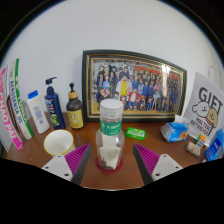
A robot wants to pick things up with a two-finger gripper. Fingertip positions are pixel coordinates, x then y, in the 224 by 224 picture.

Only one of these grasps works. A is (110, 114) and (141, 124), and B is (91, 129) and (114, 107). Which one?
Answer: B

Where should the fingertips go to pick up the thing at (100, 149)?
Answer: [[91, 120], [130, 121]]

